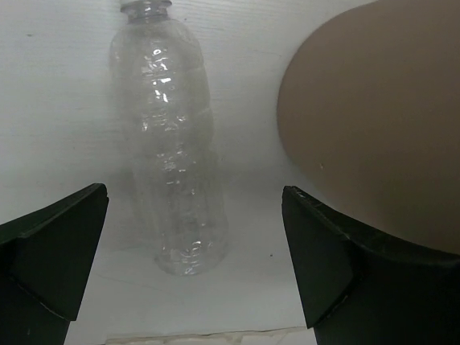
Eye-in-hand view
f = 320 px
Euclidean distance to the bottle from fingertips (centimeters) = 8.3
